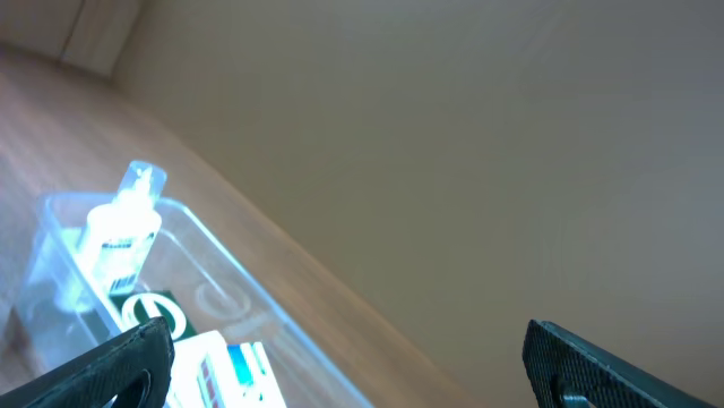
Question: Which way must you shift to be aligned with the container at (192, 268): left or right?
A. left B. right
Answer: A.

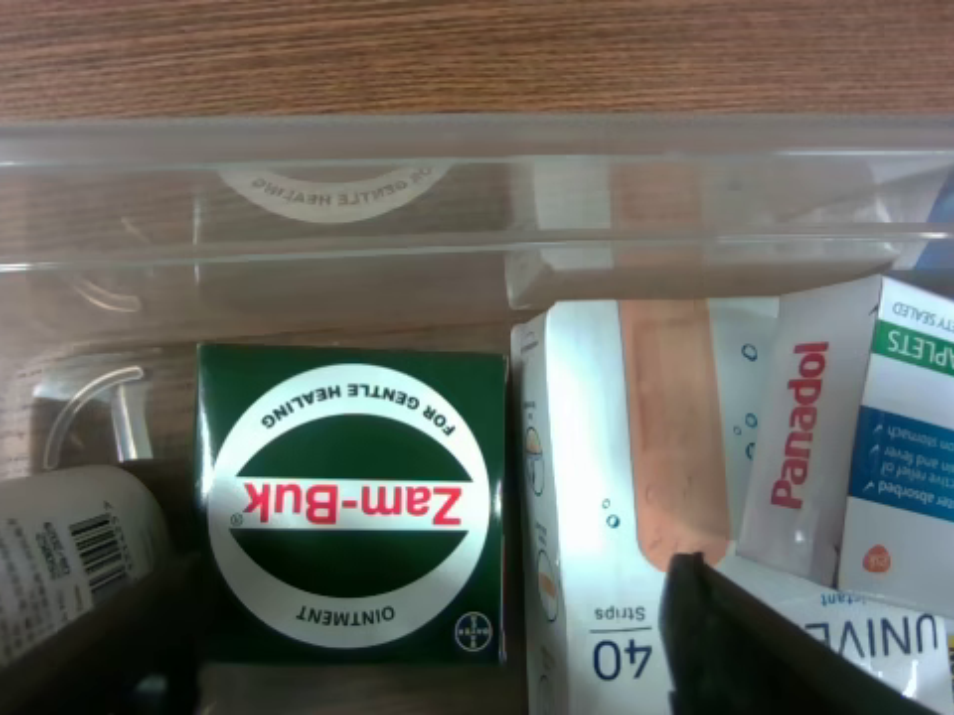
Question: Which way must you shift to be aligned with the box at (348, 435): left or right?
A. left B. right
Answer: A.

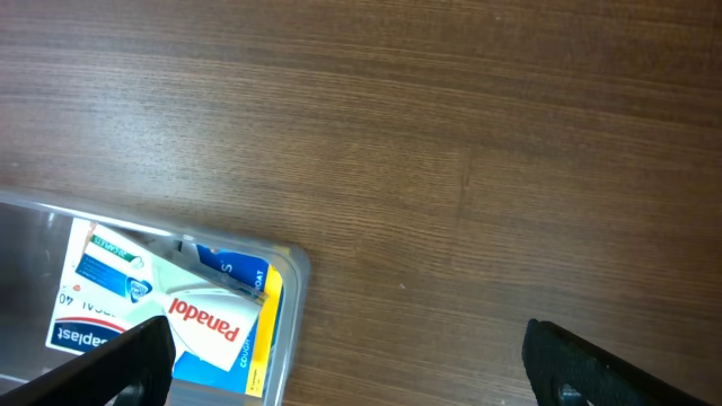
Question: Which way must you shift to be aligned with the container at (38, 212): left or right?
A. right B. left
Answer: B.

